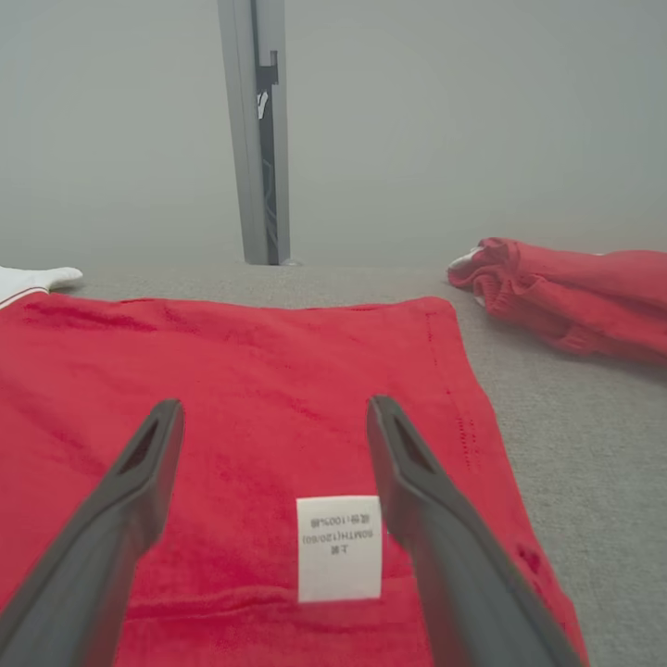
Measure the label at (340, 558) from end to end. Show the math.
Real size: about 3.3 cm
Opposite edges: (339, 496), (341, 599)
Size in pixels = sqrt((341 - 339)^2 + (599 - 496)^2) = 103 px
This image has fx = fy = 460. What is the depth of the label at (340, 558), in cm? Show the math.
Distance = focal length * real size / size in pixels = 460 * 3.3 / 103 = 14.7 cm
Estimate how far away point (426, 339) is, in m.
0.259
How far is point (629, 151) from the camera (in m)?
0.527
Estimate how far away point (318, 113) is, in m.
0.565
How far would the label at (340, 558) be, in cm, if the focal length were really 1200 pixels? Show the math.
Distance = focal length * real size / size in pixels = 1200 * 3.3 / 103 = 38.4 cm
